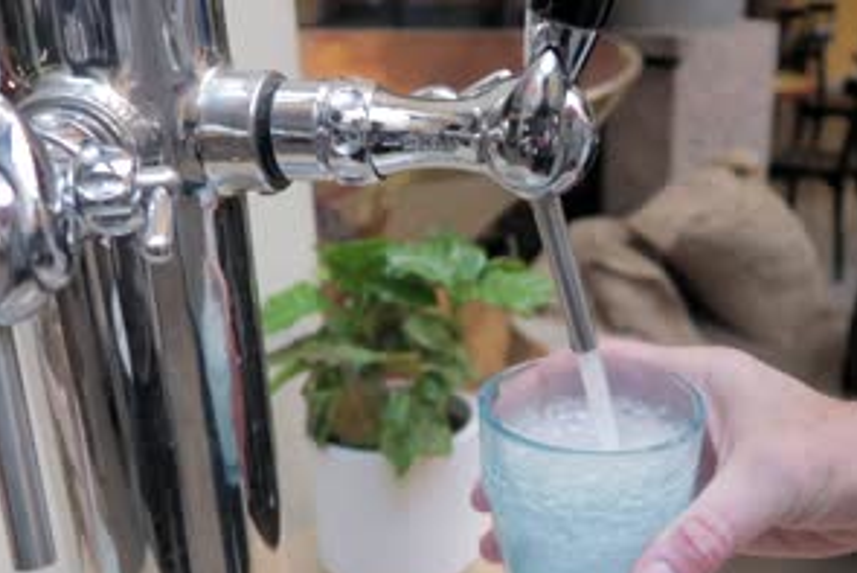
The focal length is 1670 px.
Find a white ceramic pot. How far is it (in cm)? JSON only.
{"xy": [399, 516], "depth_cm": 101.7}
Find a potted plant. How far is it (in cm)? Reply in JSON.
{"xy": [393, 399], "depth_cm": 100.4}
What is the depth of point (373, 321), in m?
1.038
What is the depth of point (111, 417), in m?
0.641
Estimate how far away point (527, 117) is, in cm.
58.8
